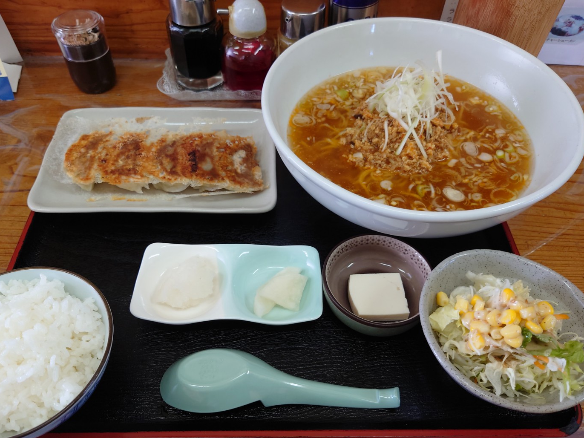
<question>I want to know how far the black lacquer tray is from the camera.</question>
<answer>13.5 inches</answer>
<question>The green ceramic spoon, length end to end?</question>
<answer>5.7 inches</answer>
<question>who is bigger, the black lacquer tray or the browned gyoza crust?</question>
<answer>The black lacquer tray</answer>
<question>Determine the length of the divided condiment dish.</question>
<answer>5.3 inches</answer>
